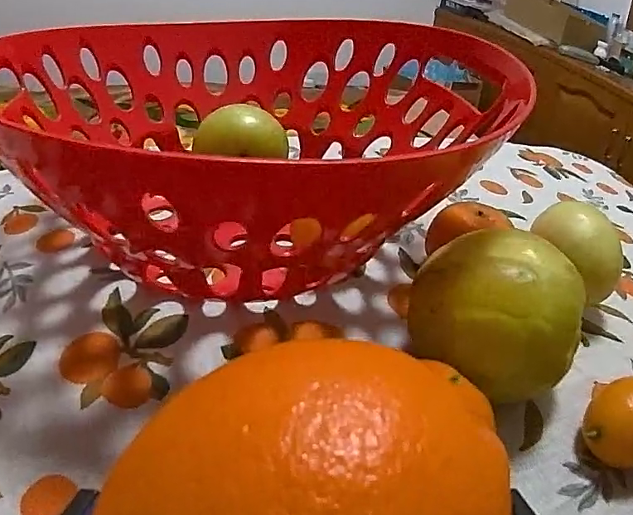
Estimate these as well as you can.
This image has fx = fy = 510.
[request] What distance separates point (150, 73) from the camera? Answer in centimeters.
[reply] Close to 29 cm.
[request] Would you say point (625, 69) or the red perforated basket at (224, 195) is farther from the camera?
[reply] Farther: point (625, 69)
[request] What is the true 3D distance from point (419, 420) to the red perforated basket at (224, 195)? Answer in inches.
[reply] The distance is about 3 in.
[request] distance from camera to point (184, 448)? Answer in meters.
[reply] It's 0.07 m away.
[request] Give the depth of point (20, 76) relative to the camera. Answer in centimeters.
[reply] Its depth is about 21 cm.
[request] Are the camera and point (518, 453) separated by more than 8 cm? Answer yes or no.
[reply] Yes.
